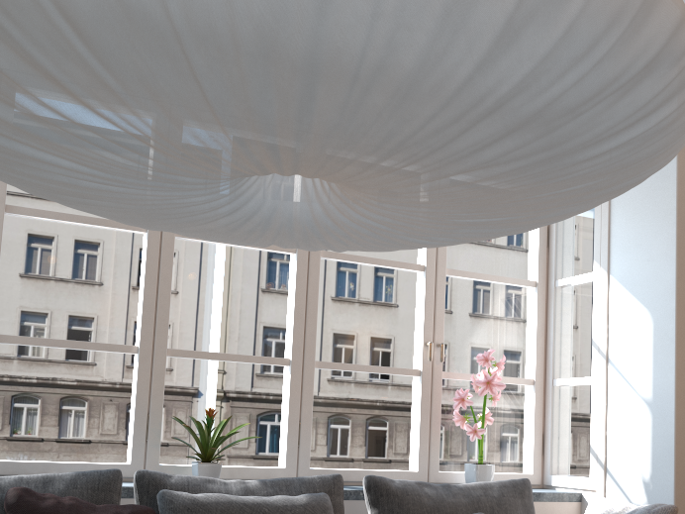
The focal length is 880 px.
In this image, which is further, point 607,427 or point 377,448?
point 377,448

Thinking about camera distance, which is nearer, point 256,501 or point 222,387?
point 256,501

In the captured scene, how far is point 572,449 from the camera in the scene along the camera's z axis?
160 feet

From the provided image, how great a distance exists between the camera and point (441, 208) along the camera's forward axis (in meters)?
1.59

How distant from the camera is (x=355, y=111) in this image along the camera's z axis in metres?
1.21

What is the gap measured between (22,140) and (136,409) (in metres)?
2.49

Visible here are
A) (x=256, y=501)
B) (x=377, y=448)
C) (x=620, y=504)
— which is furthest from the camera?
(x=377, y=448)

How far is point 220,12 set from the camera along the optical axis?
1.06 m

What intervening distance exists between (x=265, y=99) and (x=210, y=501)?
7.17ft

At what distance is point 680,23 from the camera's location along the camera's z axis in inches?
46.9

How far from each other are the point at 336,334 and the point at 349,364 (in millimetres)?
50296

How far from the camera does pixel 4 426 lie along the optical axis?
2163 inches

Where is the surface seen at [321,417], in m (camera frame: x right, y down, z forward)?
(-1.31, 9.81, 53.12)

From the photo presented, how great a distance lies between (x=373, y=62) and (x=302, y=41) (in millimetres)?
94

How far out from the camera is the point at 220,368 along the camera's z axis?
178 ft

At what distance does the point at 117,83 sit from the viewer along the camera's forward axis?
1.19 meters

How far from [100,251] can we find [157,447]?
55.9 meters

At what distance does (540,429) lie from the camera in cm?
453

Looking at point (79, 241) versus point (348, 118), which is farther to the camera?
point (79, 241)

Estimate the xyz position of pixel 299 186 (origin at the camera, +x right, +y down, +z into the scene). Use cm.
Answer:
(-8, -13, 172)

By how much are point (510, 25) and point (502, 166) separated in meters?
0.33

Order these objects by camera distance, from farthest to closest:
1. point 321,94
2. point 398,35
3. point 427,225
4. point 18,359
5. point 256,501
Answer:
point 18,359 → point 256,501 → point 427,225 → point 321,94 → point 398,35

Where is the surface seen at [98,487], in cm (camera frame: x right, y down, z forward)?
(-85, 81, 305)
